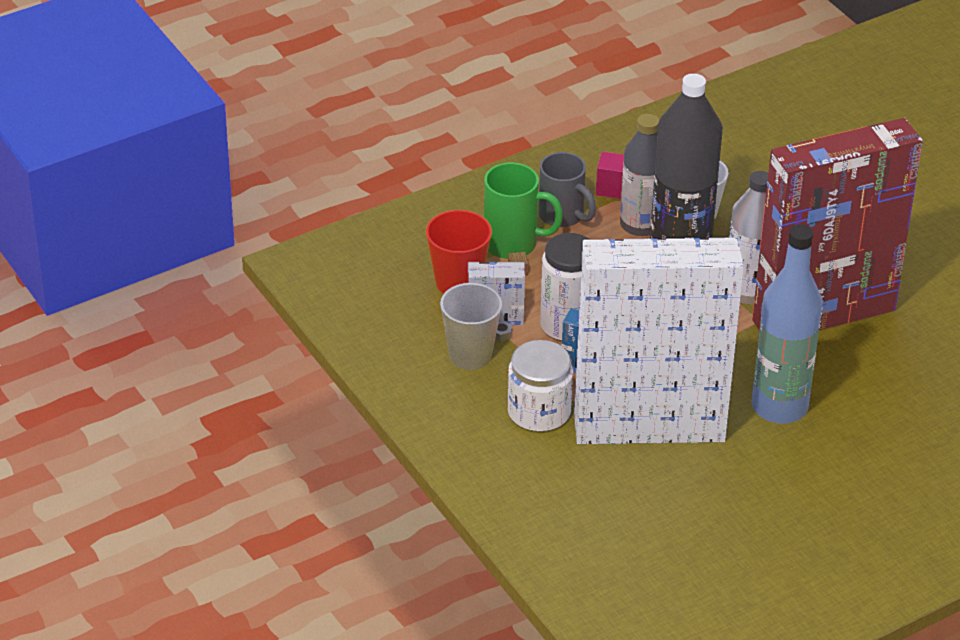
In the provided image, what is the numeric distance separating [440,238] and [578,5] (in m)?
1.864

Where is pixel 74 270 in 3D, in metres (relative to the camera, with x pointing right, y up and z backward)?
(-0.720, 0.088, -4.695)

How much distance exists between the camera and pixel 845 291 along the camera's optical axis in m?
3.604

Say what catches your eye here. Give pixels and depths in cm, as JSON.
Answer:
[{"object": "bottle", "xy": [686, 166], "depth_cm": 358.3}, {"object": "jar", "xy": [540, 385], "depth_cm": 342.7}]

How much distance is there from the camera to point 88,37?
15.686 feet

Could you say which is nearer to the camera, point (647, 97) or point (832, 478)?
point (832, 478)

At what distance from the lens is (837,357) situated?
3.598m

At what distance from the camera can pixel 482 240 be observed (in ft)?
12.048

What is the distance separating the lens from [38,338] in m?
4.688

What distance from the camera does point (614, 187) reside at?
12.558 ft

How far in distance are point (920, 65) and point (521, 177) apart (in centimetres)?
74.3

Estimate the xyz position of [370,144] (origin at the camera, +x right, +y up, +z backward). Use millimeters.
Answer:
(-211, 339, -5104)

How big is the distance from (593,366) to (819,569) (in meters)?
0.383

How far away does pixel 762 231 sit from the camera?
3.540 meters

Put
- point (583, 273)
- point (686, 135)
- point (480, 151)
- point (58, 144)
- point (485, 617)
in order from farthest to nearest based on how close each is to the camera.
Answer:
point (480, 151)
point (58, 144)
point (485, 617)
point (686, 135)
point (583, 273)

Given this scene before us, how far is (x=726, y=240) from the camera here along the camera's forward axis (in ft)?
10.843

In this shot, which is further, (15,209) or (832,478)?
(15,209)

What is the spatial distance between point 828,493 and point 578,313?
411 mm
